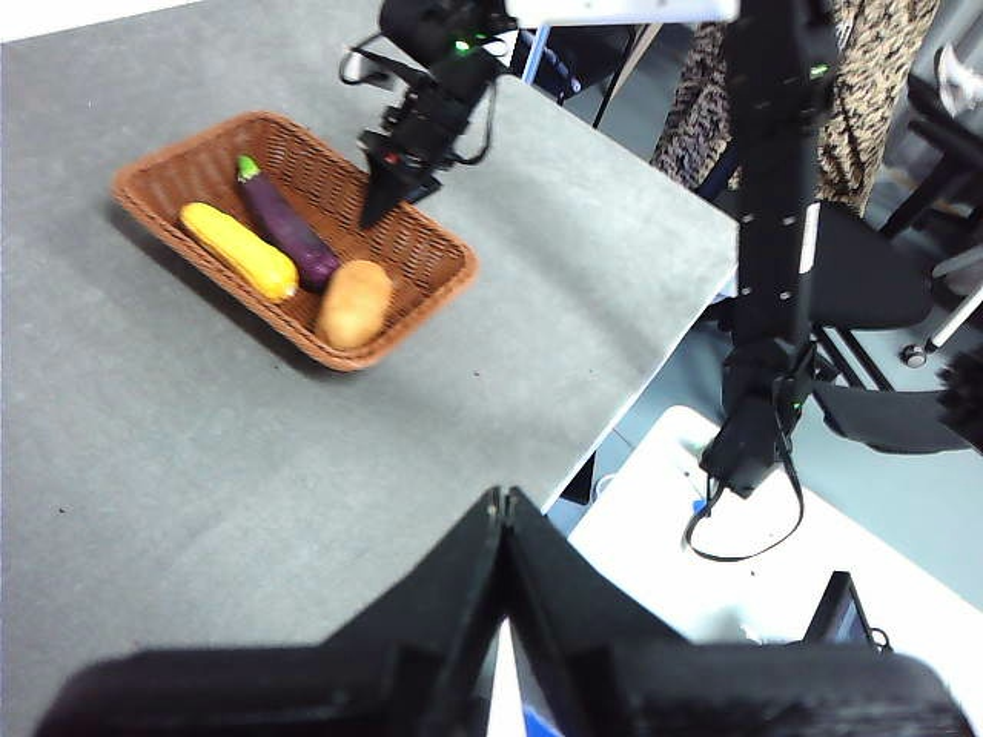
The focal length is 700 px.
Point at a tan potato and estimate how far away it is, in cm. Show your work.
Pixel: (357, 301)
Edge pixels: (322, 295), (387, 316)
Size in pixels = √((387 − 322)² + (316 − 295)²) = 68 px
True size ≈ 5.9 cm
Depth = focal length × true size ÷ size in pixels = 700 × 5.9 ÷ 68 = 60.7 cm
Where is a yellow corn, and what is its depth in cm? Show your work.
Pixel: (240, 252)
Edge pixels: (182, 208), (295, 290)
Size in pixels = √((295 − 182)² + (290 − 208)²) = 140 px
True size ≈ 11.7 cm
Depth = focal length × true size ÷ size in pixels = 700 × 11.7 ÷ 140 = 58.5 cm
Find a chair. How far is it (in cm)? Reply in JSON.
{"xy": [877, 307], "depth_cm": 152.4}
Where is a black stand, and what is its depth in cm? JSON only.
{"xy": [767, 229], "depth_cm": 52.9}
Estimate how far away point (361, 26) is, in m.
0.987
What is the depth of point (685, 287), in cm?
84.7
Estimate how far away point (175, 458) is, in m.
0.521
